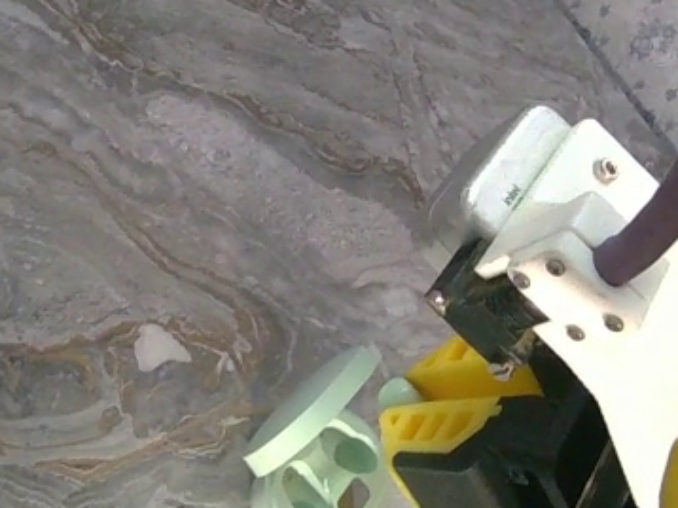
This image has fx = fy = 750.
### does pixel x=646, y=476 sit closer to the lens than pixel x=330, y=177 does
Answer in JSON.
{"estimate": true}

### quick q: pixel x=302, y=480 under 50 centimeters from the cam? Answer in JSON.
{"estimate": true}

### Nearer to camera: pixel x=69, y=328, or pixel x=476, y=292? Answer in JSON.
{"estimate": "pixel x=476, y=292"}

